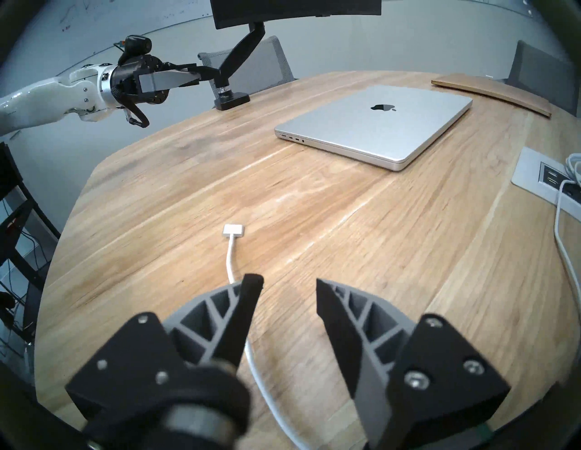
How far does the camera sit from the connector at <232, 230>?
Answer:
20.5cm
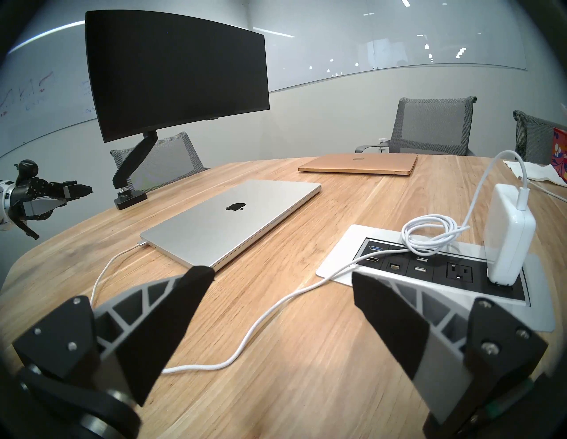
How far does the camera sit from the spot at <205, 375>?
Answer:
15.2cm
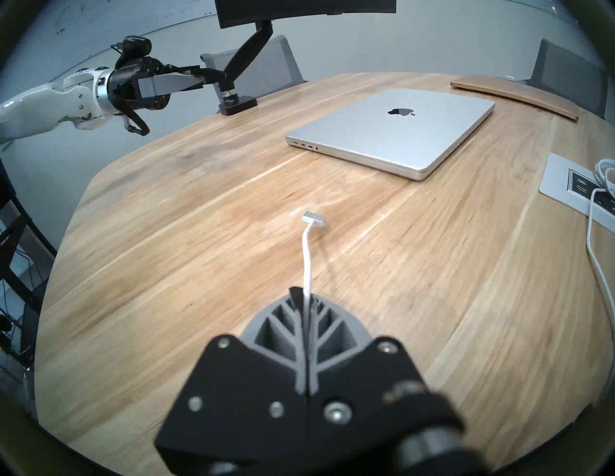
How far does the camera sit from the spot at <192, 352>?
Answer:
14.0cm
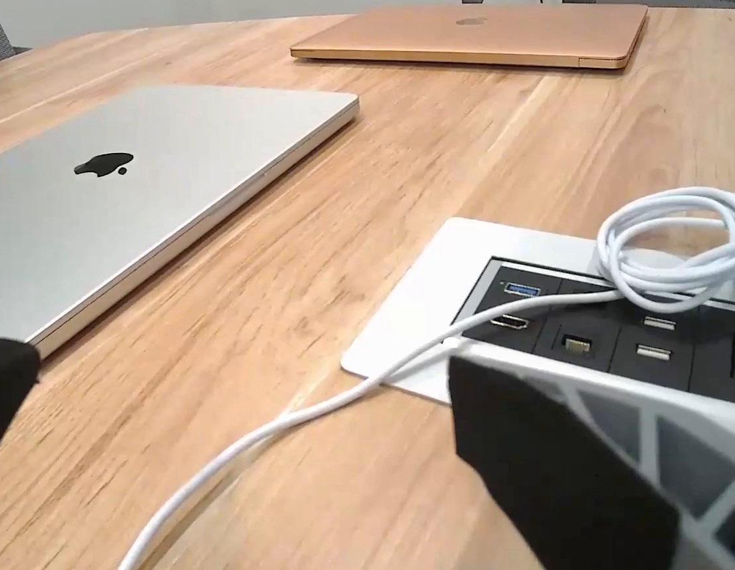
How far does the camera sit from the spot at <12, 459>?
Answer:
21.3cm
